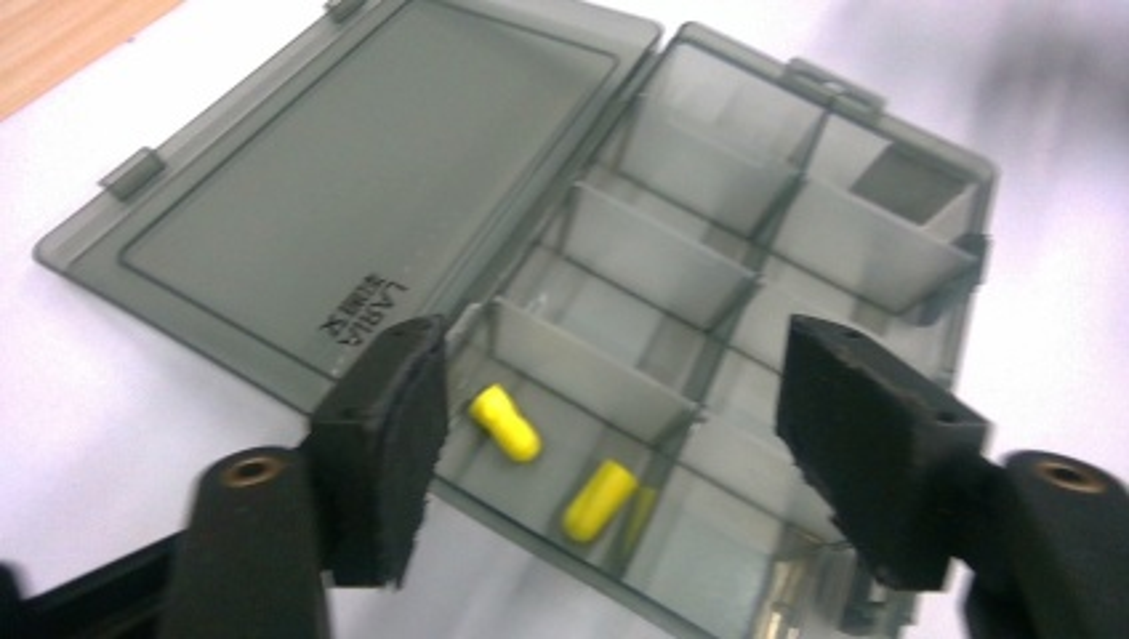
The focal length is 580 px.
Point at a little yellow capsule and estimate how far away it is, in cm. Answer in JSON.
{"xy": [496, 414], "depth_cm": 17.7}
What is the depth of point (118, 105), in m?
0.225
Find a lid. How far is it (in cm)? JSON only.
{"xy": [312, 219], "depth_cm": 21.1}
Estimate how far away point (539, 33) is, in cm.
25.9
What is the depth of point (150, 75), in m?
0.234
